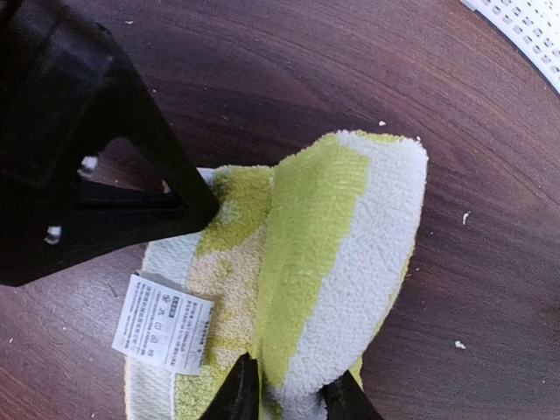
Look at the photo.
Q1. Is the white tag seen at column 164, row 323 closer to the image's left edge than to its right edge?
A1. yes

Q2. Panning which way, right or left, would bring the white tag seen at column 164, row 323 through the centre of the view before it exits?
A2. left

